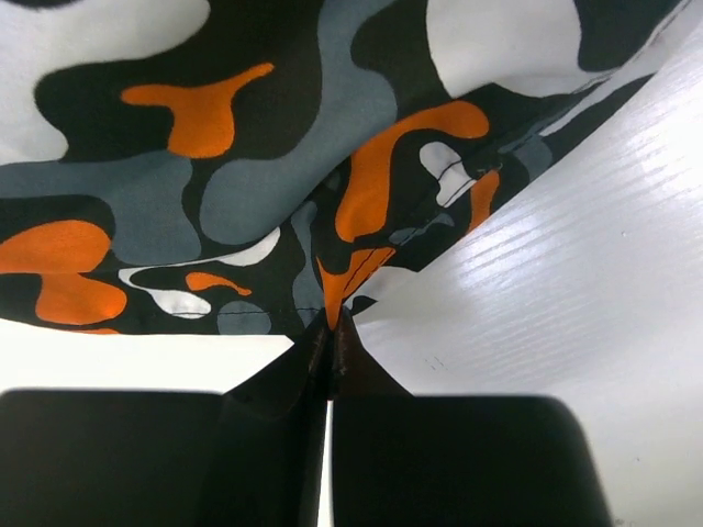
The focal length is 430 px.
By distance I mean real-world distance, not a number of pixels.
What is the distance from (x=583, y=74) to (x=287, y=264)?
9.0cm

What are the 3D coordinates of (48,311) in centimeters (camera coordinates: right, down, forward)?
(-10.5, 1.5, 14.9)

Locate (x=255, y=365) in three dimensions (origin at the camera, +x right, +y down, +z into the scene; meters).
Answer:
(-0.037, 0.038, 0.167)

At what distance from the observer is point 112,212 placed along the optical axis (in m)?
0.121

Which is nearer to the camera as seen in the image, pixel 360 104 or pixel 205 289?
pixel 360 104

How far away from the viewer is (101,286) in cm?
14.3

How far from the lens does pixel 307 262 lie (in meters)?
0.132

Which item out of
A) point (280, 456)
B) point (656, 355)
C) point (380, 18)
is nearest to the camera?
point (280, 456)

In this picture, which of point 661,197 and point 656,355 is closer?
point 661,197

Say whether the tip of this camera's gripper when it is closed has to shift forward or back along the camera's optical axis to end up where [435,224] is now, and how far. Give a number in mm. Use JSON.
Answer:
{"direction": "back", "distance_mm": 30}

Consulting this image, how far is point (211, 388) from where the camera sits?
0.581 feet

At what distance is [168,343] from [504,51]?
0.151 meters

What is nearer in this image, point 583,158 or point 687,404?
point 583,158

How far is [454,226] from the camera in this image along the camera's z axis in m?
0.120

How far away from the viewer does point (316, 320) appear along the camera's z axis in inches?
5.14

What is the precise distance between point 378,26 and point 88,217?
94mm

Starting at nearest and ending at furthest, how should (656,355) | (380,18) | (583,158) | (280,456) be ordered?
(280,456)
(380,18)
(583,158)
(656,355)

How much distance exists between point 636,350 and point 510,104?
0.314 feet

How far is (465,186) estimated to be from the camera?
0.112 m

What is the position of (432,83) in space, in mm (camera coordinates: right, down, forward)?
(18, -40, 94)

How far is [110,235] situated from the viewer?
0.410 feet

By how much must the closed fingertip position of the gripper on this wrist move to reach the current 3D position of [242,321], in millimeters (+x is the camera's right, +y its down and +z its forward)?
(-32, 2, 0)

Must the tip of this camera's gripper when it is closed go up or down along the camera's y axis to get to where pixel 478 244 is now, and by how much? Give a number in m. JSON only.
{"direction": "up", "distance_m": 0.024}

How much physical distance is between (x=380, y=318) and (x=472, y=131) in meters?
0.071

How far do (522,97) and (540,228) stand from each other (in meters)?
0.045

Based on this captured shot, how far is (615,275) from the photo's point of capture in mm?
130

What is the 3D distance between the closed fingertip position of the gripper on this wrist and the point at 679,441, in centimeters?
13.2
